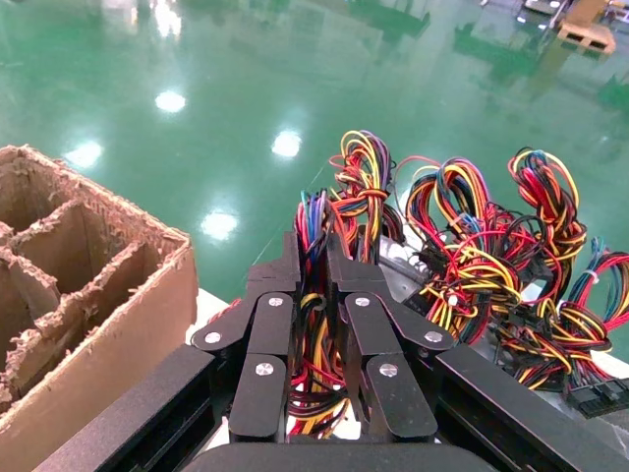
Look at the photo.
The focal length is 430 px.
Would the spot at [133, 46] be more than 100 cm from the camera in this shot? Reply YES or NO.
YES.
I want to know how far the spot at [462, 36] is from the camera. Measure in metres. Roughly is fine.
4.15 m or so.
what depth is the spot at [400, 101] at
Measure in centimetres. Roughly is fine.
300 cm or so.
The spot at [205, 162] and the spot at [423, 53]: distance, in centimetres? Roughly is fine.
The distance is about 247 cm.
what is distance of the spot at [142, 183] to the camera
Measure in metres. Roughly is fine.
1.88 m from the camera.
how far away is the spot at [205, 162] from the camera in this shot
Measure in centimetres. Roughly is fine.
Roughly 208 cm from the viewpoint.
